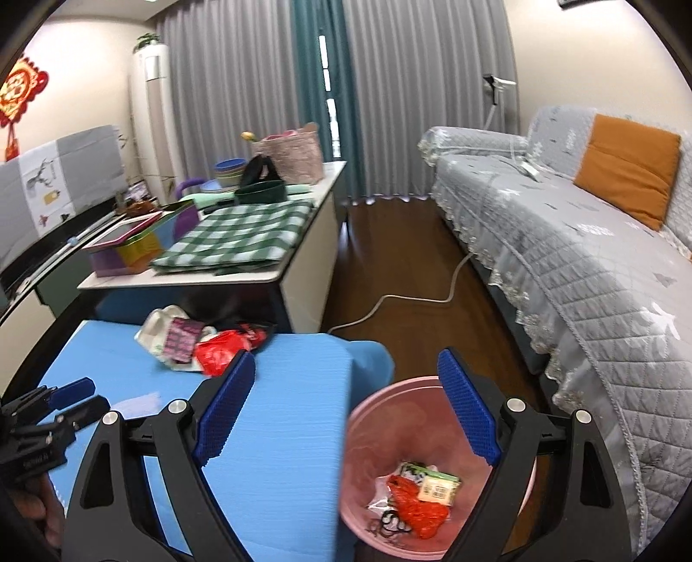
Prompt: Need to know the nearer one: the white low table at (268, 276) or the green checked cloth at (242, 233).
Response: The white low table

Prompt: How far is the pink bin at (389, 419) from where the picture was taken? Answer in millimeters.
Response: 352 mm

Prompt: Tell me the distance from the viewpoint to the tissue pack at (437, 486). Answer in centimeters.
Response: 35.8 cm

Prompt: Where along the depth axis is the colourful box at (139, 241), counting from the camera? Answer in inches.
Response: 15.2 in

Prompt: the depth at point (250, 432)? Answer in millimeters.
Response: 257 mm

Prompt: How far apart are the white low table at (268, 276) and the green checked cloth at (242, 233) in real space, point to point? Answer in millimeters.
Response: 164 mm

